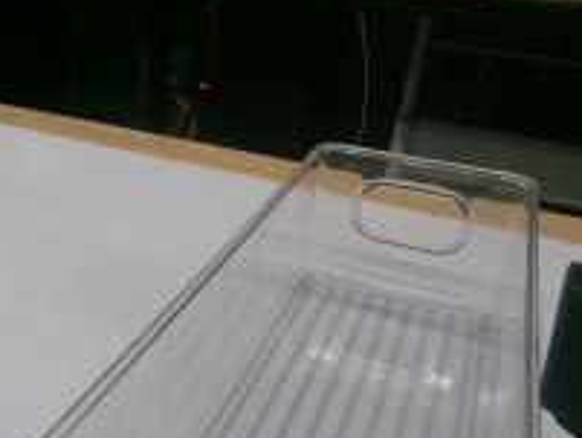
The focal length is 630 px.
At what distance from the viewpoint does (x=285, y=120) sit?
1824mm

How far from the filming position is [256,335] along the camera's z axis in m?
0.278

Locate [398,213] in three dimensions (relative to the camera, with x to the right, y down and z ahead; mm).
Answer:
(50, -2, 318)

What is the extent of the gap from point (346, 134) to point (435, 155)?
0.248 m

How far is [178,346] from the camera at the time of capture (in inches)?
7.43

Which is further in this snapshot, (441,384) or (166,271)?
(166,271)

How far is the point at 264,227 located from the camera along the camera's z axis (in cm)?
25.3

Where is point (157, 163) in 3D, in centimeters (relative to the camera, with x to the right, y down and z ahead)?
(-10.4, -4.3, 48.2)

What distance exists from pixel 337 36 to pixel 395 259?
4.917 ft

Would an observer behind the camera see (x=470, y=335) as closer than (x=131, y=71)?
Yes

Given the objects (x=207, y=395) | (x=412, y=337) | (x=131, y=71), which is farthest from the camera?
(x=131, y=71)

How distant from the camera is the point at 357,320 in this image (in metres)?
0.316

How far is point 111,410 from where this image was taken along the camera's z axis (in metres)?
0.155

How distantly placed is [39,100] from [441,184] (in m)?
1.478

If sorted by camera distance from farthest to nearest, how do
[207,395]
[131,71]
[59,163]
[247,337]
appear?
1. [131,71]
2. [59,163]
3. [247,337]
4. [207,395]

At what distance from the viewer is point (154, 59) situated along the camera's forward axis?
2.009 metres

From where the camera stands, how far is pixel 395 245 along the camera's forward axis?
32.4cm

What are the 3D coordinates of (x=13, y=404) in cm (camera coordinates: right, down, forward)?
(-11.1, 7.4, 23.3)

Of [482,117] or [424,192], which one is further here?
[482,117]

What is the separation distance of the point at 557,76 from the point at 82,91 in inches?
45.58

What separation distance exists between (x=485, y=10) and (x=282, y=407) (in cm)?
96.3

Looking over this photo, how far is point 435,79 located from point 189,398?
5.326 feet

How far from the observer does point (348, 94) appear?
70.61 inches
